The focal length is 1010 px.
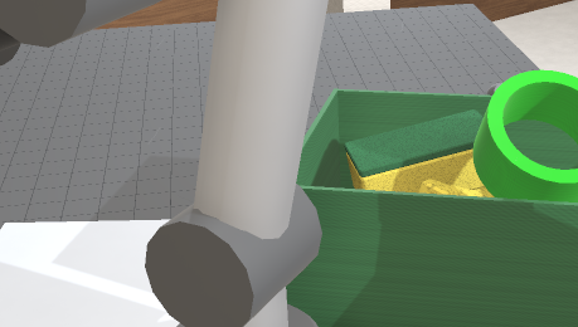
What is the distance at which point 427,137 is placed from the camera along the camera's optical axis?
0.787 metres

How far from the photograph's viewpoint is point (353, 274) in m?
0.713

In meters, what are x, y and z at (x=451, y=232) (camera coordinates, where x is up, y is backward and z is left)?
(-0.046, -0.680, -0.110)

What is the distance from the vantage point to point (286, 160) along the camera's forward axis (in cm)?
59.8

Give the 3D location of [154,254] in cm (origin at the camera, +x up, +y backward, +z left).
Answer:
(-5.7, -63.4, 8.4)

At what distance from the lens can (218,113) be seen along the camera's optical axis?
1.915 feet

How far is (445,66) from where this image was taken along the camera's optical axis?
4.233ft

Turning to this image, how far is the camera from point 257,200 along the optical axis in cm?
60.4

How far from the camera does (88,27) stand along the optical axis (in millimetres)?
515

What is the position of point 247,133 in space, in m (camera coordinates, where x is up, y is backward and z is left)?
(0.017, -0.580, 0.024)

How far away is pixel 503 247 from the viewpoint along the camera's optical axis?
67.5cm

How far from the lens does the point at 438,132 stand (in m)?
0.792
